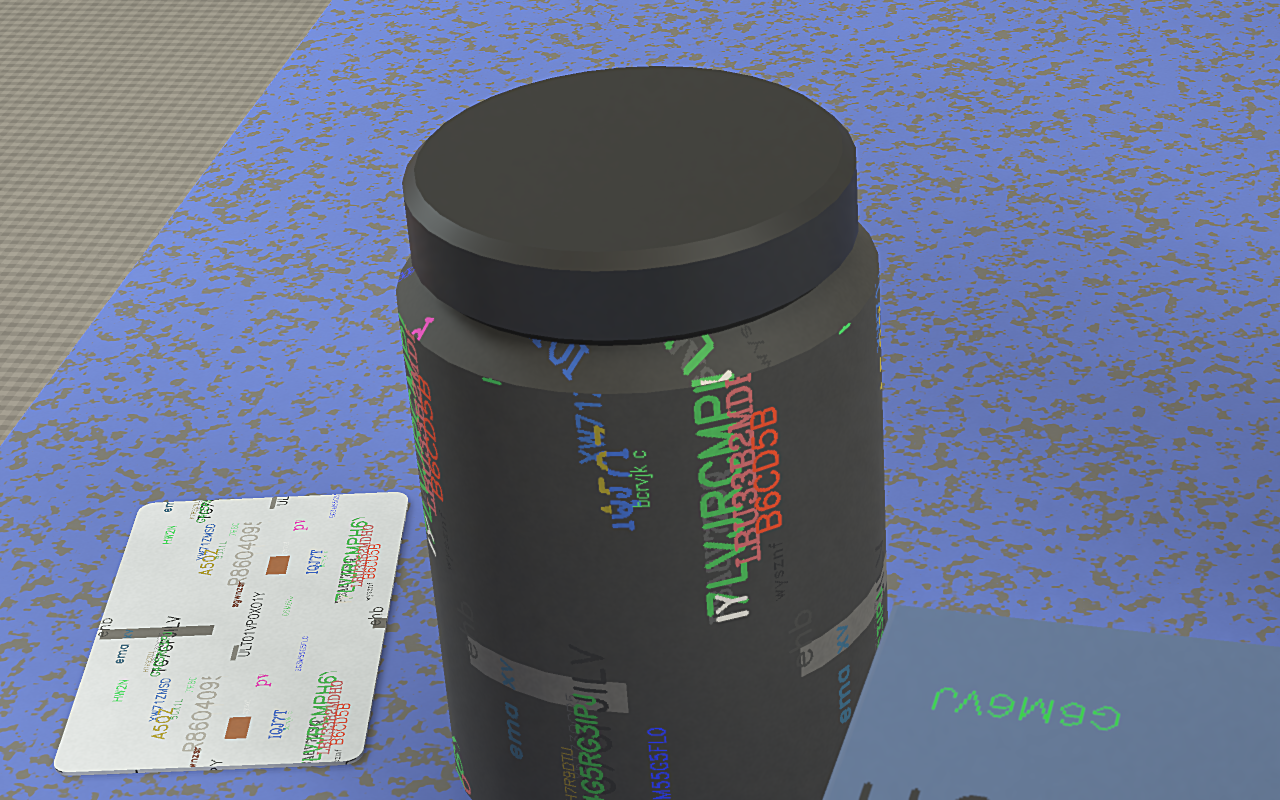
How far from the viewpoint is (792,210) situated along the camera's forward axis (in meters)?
0.384

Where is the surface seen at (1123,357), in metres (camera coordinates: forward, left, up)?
(0.566, -0.101, 0.009)

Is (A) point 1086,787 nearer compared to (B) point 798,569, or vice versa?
(A) point 1086,787

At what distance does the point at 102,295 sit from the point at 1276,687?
2093mm

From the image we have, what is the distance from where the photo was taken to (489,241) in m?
0.382

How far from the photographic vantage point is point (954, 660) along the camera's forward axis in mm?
283

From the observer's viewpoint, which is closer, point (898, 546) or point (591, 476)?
point (591, 476)

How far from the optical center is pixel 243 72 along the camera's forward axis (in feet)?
8.845

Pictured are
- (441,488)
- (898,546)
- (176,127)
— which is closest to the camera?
(441,488)

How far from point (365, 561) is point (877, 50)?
258 millimetres

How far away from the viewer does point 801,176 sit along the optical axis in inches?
15.45

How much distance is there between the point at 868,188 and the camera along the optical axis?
64.3 centimetres

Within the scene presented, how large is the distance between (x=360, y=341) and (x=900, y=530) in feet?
0.463

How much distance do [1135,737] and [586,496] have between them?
5.33 inches

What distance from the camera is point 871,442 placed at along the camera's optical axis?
413 millimetres

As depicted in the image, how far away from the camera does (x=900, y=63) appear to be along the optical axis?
2.313 ft

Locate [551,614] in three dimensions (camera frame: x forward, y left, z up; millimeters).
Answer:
(405, 13, -32)
